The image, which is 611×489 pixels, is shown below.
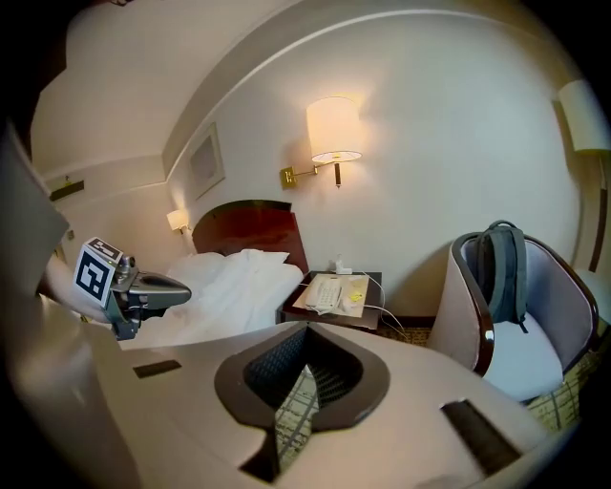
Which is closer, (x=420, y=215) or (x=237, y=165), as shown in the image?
(x=420, y=215)

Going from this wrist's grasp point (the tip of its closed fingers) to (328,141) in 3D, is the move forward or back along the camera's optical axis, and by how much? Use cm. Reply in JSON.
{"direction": "forward", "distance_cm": 42.3}

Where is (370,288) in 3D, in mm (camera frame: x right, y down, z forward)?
(357, 226, 725)

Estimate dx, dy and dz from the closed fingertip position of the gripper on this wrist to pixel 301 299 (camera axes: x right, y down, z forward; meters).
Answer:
(-0.014, 0.244, 0.684)

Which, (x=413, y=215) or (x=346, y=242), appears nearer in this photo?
(x=413, y=215)

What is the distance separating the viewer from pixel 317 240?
3.275 feet

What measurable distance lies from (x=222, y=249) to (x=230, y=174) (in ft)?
2.957

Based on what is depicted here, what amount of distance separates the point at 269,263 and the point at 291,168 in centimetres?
66.1

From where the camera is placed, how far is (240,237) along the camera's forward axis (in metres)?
1.370

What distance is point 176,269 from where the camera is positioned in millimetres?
1374

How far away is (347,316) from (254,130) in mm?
1368

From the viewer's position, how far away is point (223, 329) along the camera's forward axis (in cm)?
51.5

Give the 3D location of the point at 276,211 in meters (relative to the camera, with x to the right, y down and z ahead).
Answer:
(-0.214, -0.267, 1.052)

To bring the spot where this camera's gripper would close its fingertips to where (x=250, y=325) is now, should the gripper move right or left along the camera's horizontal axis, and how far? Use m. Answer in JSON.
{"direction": "left", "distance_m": 0.255}

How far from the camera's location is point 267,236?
1.177 meters

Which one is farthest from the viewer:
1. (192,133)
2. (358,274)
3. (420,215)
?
(192,133)

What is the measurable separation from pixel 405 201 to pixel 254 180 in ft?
3.486

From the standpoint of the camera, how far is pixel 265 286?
0.834 meters

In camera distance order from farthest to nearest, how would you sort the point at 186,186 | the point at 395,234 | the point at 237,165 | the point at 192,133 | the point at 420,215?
1. the point at 186,186
2. the point at 192,133
3. the point at 237,165
4. the point at 395,234
5. the point at 420,215

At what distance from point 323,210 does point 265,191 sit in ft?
1.585

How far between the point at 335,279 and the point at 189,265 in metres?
1.551

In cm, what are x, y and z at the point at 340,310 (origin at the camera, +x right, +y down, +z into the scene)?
(16.5, 29.8, 63.1)

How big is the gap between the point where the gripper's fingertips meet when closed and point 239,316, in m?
0.624

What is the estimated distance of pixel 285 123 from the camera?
779mm

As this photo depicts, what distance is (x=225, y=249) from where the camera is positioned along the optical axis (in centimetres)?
159.0

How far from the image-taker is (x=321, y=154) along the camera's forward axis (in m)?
0.561

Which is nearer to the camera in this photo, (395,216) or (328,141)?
(328,141)
